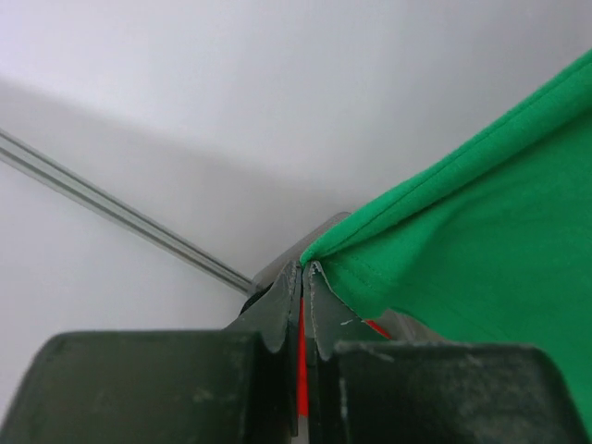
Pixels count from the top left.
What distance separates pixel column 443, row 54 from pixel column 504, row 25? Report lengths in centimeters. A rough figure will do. Around 12 centimeters
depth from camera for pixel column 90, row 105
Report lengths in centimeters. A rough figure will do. Around 55 centimeters
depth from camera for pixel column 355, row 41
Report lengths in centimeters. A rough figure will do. Around 59 centimeters
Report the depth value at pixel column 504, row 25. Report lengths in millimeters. Around 627 millimeters
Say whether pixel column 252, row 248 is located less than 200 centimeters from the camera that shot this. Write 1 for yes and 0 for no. 1
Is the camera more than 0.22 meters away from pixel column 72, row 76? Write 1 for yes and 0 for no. 1
